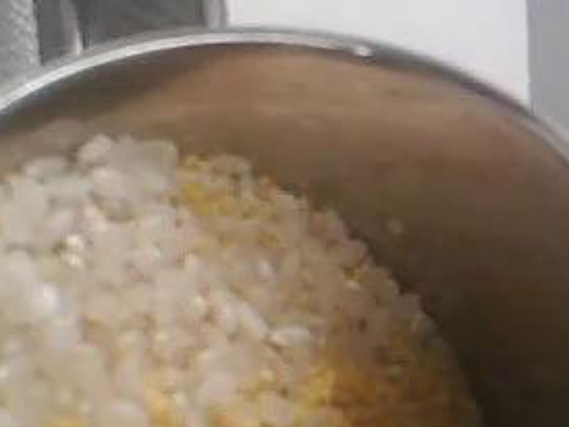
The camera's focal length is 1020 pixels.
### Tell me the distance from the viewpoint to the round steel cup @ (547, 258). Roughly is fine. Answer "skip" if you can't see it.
It's 10 centimeters away.

